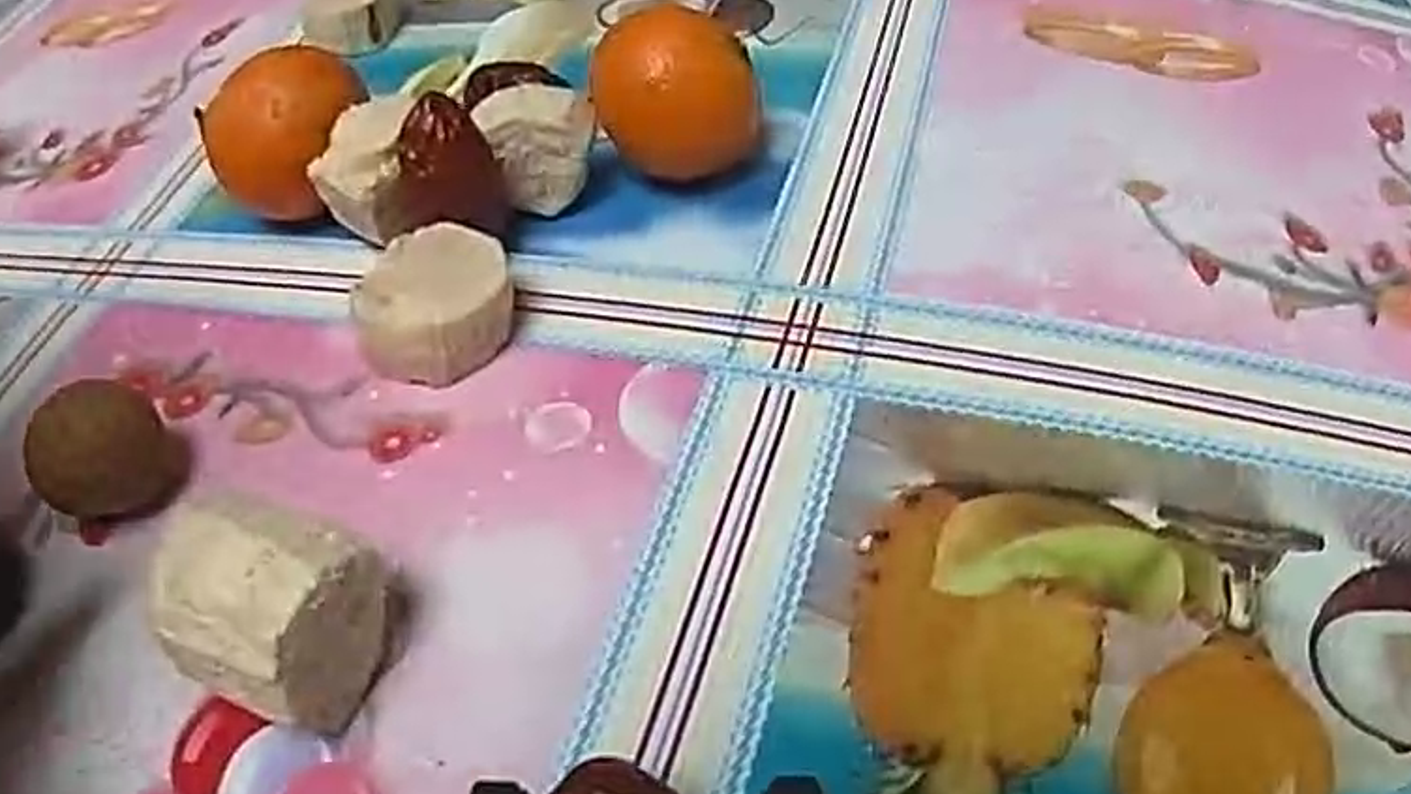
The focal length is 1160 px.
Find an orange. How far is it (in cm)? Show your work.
Location: (672, 87)
Edge pixels: (599, 120), (751, 64)
Apparent size = √((751 - 599)² + (120 - 64)²) = 162 px
Real size ≈ 2.8 cm
Distance = focal length · real size / apparent size = 1160 · 2.8 / 162 = 20.0 cm
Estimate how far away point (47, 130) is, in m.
0.264
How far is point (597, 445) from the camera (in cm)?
16.8
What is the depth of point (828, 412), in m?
0.166
